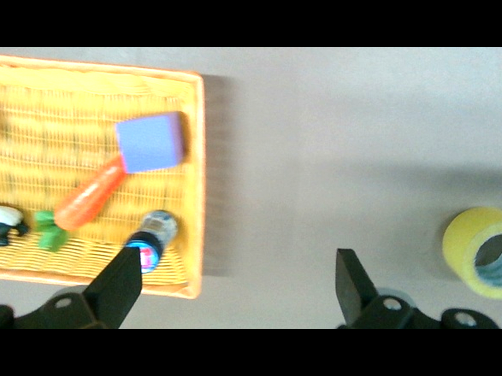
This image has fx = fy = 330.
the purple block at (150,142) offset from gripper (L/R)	Left by 116 mm
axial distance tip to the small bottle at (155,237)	225 mm
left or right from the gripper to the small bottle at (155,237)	Left
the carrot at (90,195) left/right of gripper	Left
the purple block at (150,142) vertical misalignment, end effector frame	Up by 44 mm
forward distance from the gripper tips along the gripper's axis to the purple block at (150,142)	221 mm
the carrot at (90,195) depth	423 mm
